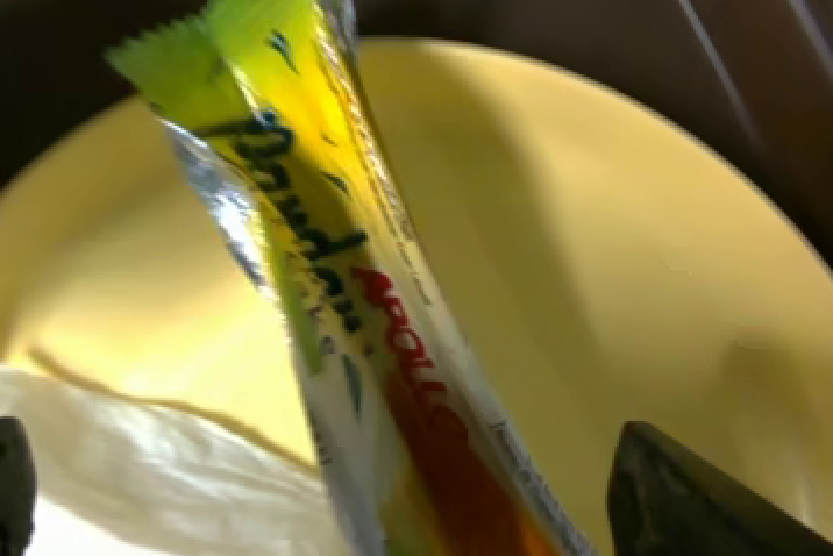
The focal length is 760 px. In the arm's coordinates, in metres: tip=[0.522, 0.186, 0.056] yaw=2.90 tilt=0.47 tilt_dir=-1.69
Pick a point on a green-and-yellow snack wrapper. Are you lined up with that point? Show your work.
Green-and-yellow snack wrapper: pixel (354, 331)
Spot straight below the gripper: (315, 463)
Gap right in the picture ≈ 0.005 m
Gap up in the picture ≈ 0.018 m
Picture right, in the arm's axes = (cos(yaw), sin(yaw)) = (cos(2.90), sin(2.90)) = (-0.971, 0.239)
Picture up, in the arm's axes = (-sin(yaw), cos(yaw)) = (-0.239, -0.971)
Move = gap right × picture right + gap up × picture up = 0.005 × (-0.971, 0.239) + 0.018 × (-0.239, -0.971) = (-0.009, -0.016) m
Target = tip + move = (0.522, 0.186) + (-0.009, -0.016) = (0.513, 0.170) m
Length of the move = √((-0.009)² + (-0.016)²) = 0.018 m
Lined up (within 0.02 m)? 0.018 < 0.02, so yes
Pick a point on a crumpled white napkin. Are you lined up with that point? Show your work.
Crumpled white napkin: pixel (145, 480)
Spot straight below the gripper: (315, 463)
Gap right in the picture ≈ -0.037 m
Gap up in the picture ≈ -0.017 m
Picture right, in the arm's axes = (cos(yaw), sin(yaw)) = (cos(2.90), sin(2.90)) = (-0.971, 0.239)
Picture up, in the arm's axes = (-sin(yaw), cos(yaw)) = (-0.239, -0.971)
Move = gap right × picture right + gap up × picture up = -0.037 × (-0.971, 0.239) + (-0.017) × (-0.239, -0.971) = (0.040, 0.008) m
Target = tip + move = (0.522, 0.186) + (0.040, 0.008) = (0.562, 0.194) m
Length of the move = √(0.040² + 0.008²) = 0.041 m
Lined up (within 0.02 m)? 0.041 ≥ 0.02, so no
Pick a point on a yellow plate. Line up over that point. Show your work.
Yellow plate: pixel (645, 261)
Spot straight below the gripper: (315, 463)
Gap right in the picture ≈ 0.059 m
Gap up in the picture ≈ 0.028 m
Picture right, in the arm's axes = (cos(yaw), sin(yaw)) = (cos(2.90), sin(2.90)) = (-0.971, 0.239)
Picture up, in the arm's axes = (-sin(yaw), cos(yaw)) = (-0.239, -0.971)
Move = gap right × picture right + gap up × picture up = 0.059 × (-0.971, 0.239) + 0.028 × (-0.239, -0.971) = (-0.064, -0.013) m
Target = tip + move = (0.522, 0.186) + (-0.064, -0.013) = (0.458, 0.173) m
Length of the move = √((-0.064)² + (-0.013)²) = 0.065 m
Lined up before moving (within 0.02 m)? 0.065 ≥ 0.02, so no
